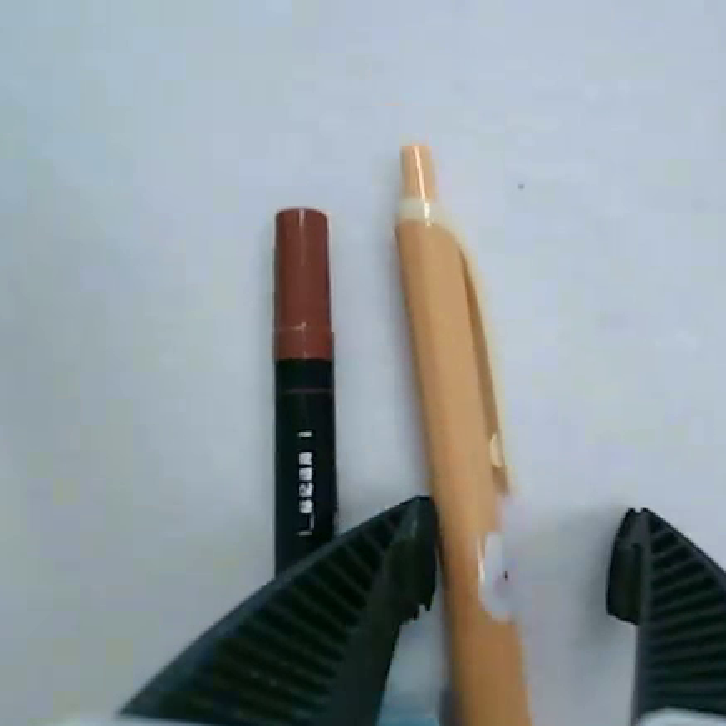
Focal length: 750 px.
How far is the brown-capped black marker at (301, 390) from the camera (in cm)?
14.2
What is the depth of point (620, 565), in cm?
12.0
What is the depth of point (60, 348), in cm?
14.6
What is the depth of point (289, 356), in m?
0.140
